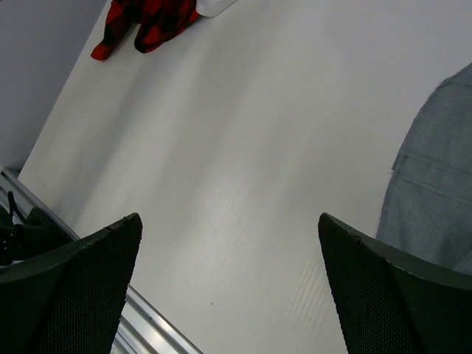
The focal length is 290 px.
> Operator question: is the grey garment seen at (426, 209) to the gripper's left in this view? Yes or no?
no
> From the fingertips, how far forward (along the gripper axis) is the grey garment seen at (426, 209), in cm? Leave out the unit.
8.1
